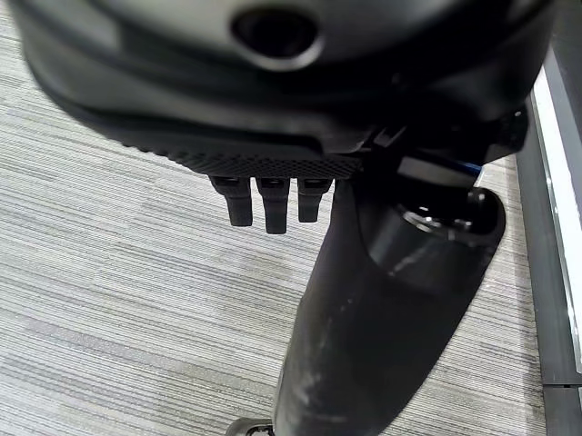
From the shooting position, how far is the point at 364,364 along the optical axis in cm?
10.2

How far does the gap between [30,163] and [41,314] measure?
1.243 ft

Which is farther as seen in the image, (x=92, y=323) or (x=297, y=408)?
(x=92, y=323)

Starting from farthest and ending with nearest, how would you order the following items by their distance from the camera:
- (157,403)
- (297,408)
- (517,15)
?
(157,403)
(297,408)
(517,15)

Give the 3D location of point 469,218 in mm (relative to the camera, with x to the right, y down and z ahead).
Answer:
(45, -3, 75)

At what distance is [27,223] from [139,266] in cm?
26.7

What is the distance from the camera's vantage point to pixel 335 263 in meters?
0.092

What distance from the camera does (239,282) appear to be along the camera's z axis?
24.16 inches

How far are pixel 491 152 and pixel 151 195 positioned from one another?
0.734 meters

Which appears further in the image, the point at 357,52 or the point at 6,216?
the point at 6,216

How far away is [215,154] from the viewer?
0.074m

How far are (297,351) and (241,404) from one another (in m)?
0.503

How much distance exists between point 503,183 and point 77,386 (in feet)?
3.661

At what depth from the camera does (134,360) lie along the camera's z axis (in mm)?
527

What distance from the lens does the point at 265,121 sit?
6.1 cm

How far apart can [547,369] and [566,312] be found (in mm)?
128

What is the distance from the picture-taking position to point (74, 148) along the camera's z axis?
692 millimetres

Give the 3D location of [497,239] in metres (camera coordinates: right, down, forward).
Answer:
(0.052, 0.003, 0.075)

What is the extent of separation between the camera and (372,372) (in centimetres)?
10.1

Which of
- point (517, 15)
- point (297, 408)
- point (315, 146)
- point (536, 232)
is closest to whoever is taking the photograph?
point (517, 15)

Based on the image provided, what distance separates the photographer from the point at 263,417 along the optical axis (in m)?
0.519

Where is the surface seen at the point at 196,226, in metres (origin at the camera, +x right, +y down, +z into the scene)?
(-0.255, -0.004, 0.652)
